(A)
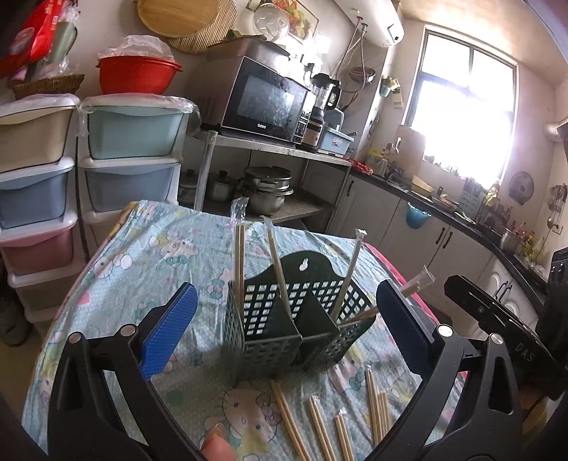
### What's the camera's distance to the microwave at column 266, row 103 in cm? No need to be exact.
about 72 cm

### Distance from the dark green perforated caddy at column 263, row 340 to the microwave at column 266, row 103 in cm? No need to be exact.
about 78 cm

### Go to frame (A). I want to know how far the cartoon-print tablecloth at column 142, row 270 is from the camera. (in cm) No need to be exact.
about 33 cm

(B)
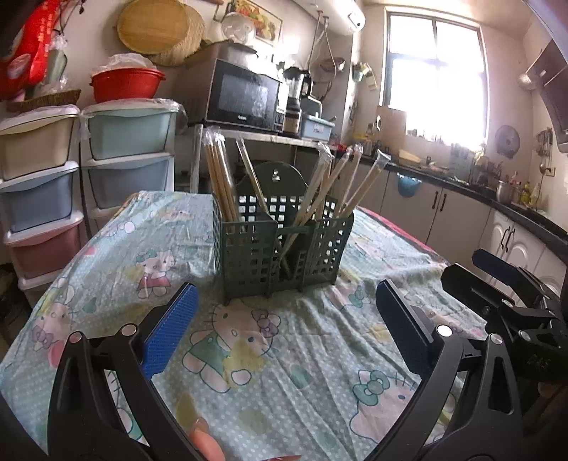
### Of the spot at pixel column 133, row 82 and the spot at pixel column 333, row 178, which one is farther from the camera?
the spot at pixel column 133, row 82

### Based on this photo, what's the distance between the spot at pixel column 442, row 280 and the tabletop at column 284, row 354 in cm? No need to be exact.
about 16 cm

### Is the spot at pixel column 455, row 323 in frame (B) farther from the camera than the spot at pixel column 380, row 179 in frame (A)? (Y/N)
N

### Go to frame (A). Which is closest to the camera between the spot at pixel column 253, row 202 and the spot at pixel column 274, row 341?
the spot at pixel column 274, row 341

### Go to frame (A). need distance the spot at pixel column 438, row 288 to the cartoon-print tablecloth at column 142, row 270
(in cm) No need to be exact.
about 169 cm

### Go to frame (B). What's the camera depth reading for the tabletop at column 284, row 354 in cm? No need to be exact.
about 19 cm

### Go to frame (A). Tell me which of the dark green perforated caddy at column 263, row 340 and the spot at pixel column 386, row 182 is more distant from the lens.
the spot at pixel column 386, row 182

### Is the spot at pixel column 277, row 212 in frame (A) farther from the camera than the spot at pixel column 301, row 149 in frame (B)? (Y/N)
N

